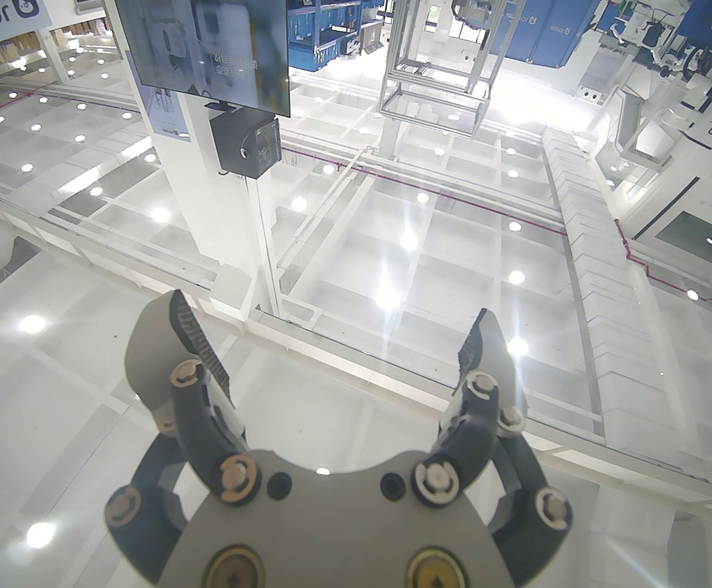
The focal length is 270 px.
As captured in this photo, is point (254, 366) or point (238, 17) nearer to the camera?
point (238, 17)

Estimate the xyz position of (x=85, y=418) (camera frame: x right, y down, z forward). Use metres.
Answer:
(-2.773, 1.311, 2.671)

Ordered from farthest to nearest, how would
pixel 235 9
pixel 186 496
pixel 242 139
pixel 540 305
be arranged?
1. pixel 540 305
2. pixel 186 496
3. pixel 242 139
4. pixel 235 9

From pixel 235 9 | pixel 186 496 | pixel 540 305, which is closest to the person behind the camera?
pixel 235 9

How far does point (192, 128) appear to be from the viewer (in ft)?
4.89

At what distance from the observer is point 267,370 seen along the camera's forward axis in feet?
10.78

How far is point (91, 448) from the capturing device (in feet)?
8.51

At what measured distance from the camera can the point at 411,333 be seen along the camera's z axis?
3.38m

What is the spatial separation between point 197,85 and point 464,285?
370.7cm

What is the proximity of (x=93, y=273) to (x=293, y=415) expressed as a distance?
140.86 inches

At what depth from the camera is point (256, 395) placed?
3.12m

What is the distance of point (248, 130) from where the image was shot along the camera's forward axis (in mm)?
1464

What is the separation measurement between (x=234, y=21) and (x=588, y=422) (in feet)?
13.23

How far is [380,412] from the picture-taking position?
3097 mm

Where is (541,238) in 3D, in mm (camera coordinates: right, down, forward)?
(3388, -991, 4412)

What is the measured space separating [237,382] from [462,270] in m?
3.40

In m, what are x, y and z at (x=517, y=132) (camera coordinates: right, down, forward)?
(4.062, -3.807, 5.926)

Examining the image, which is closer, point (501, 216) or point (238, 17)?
point (238, 17)

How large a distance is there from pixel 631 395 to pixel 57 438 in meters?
5.95

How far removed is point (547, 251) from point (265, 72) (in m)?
4.88

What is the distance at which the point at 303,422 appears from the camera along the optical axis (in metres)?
2.97

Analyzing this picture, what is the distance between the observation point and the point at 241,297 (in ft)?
7.93

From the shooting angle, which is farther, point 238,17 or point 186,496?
point 186,496
